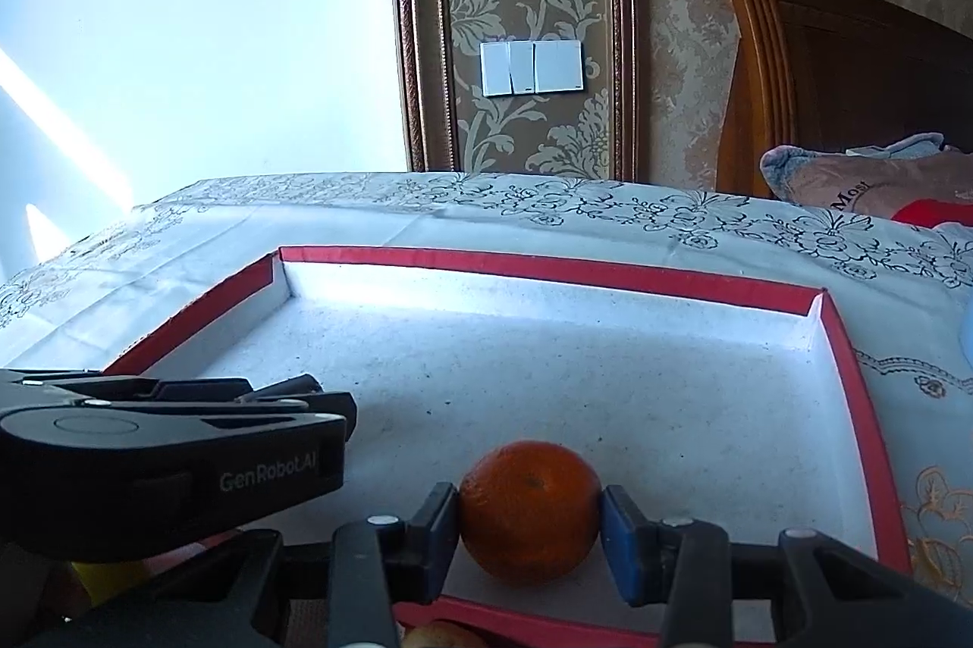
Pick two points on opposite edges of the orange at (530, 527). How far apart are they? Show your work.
Physical size ≈ 3.6 cm
Endpoints: (530, 440), (530, 584)
Size in the image = 584 − 440 = 144 px
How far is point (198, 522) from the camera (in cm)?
8.4
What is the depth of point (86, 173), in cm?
68.7
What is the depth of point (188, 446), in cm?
8.3
